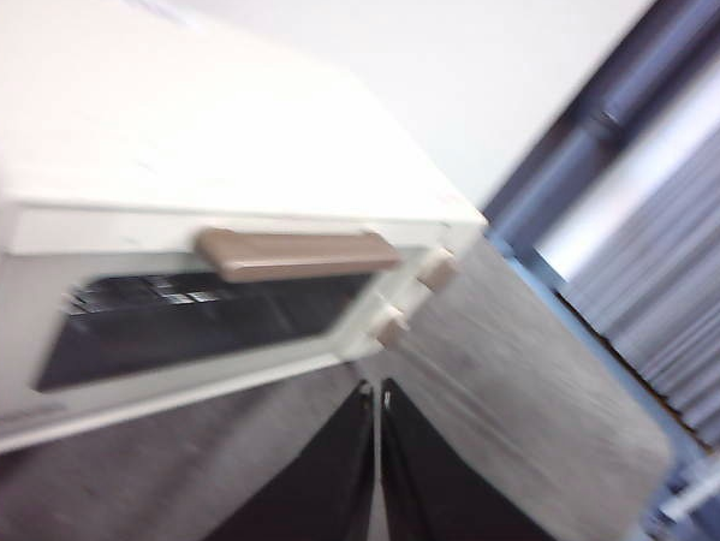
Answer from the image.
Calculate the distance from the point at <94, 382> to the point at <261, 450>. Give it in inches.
6.1 in
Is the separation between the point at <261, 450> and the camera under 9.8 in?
no
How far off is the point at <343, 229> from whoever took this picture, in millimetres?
327 mm
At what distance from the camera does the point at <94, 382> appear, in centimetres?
31.2 cm
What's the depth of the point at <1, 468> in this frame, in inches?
12.5 in
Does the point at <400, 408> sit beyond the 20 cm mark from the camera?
no
